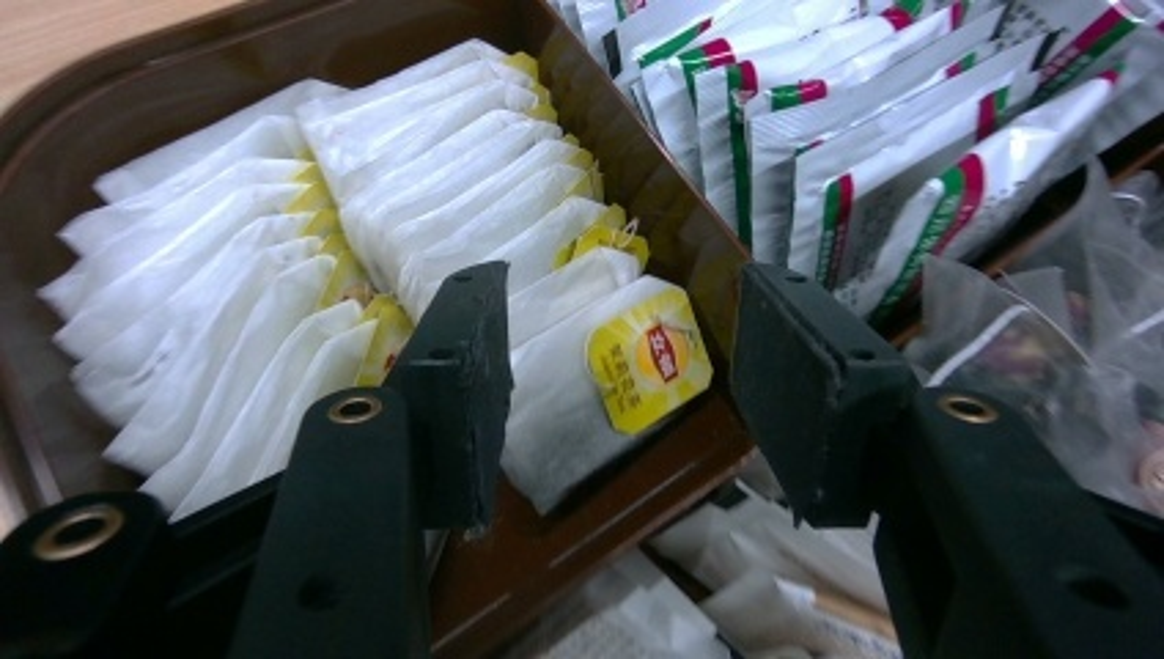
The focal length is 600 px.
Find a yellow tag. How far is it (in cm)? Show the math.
Pixel: (649, 361)
Edge pixels: (629, 312), (670, 411)
Span in the image = √((670 − 629)² + (411 − 312)²) = 107 px
Real span ≈ 2.7 cm
Distance = focal length × real span / span in the image = 600 × 2.7 / 107 = 15.1 cm
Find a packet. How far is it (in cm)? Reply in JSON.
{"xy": [152, 168], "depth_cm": 12.4}
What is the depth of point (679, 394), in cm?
14.8
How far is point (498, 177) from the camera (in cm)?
13.8
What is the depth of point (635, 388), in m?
0.14
